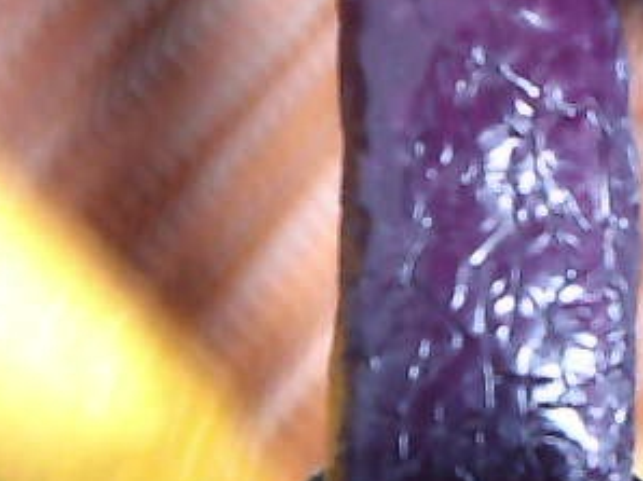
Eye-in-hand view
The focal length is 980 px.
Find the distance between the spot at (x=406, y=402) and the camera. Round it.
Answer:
approximately 4in
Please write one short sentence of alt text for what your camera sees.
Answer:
A close-up of a shiny purple object beside a blurry yellow one, against a ribbed orange-brown background.
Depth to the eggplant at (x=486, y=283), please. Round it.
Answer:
approximately 4in
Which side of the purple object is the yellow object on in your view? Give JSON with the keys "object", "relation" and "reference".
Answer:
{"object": "yellow object", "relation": "to the left of", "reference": "purple object"}
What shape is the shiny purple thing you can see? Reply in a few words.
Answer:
Long and roughly cylindrical
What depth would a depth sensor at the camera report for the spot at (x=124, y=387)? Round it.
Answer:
approximately 7in
